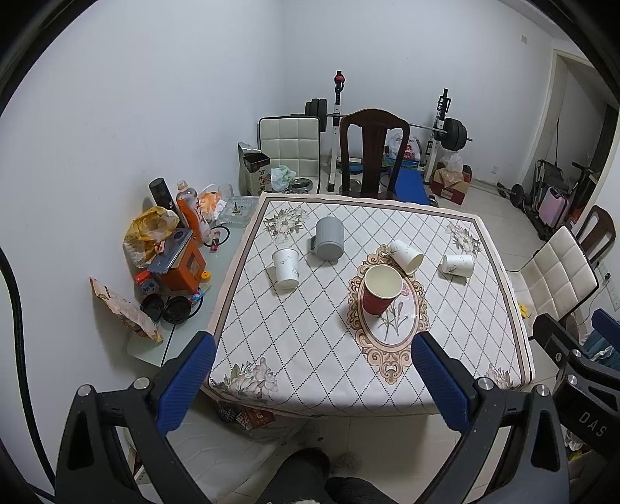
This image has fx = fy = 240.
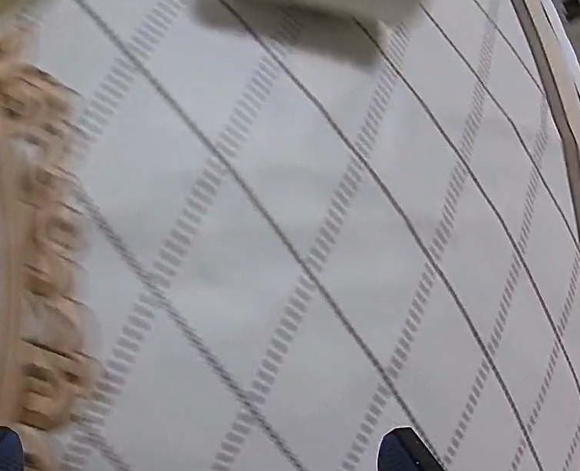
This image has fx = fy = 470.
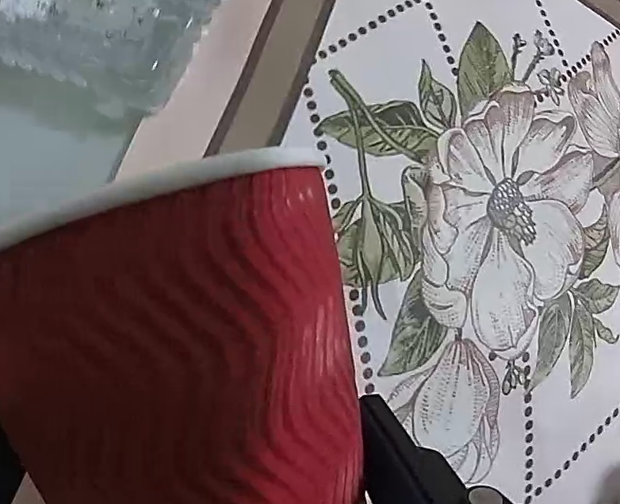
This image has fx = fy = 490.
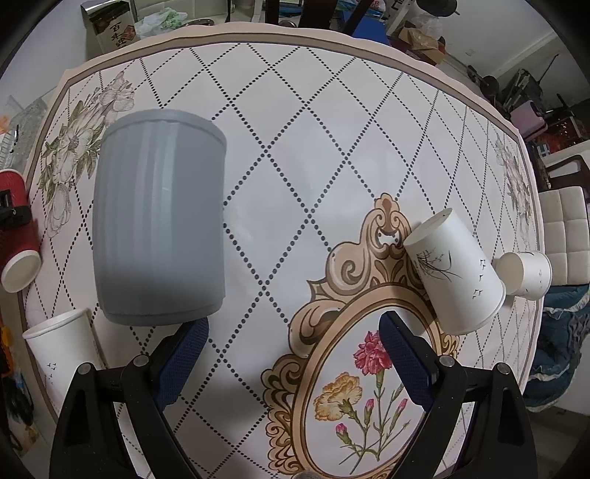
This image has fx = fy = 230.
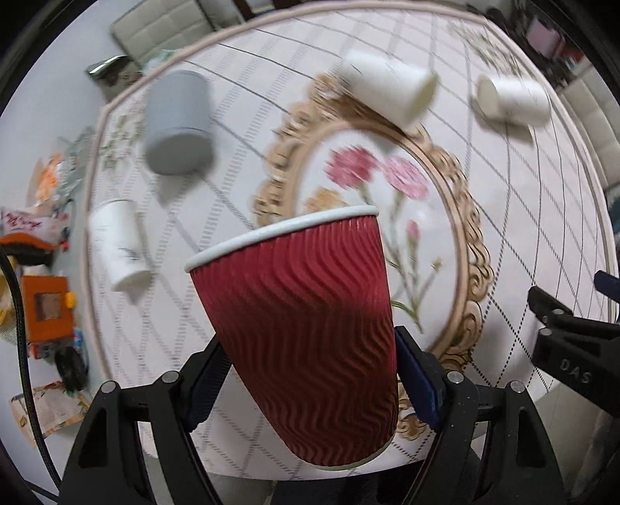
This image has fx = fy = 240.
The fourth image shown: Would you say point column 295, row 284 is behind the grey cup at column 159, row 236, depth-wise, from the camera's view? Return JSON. {"value": true}
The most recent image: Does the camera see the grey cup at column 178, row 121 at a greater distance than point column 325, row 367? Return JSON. {"value": true}
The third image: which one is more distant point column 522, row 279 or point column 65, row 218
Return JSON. {"value": "point column 522, row 279"}
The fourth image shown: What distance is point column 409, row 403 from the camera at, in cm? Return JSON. {"value_cm": 18.0}
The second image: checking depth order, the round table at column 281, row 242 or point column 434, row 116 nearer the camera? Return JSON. {"value": "round table at column 281, row 242"}
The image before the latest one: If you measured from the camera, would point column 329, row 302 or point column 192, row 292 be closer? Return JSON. {"value": "point column 192, row 292"}
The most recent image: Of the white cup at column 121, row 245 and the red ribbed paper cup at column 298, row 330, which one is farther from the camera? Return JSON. {"value": "white cup"}
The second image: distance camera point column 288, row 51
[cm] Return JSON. {"value_cm": 22.6}
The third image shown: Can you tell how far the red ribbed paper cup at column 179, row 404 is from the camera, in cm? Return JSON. {"value_cm": 6.9}
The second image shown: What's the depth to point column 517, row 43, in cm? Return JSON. {"value_cm": 29.7}
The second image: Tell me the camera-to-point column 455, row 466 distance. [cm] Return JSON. {"value_cm": 22.3}
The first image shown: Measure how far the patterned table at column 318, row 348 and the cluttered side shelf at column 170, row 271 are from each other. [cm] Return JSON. {"value_cm": 41.9}
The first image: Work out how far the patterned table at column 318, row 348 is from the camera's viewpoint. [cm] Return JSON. {"value_cm": 52.1}
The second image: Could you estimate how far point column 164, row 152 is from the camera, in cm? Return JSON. {"value_cm": 19.6}
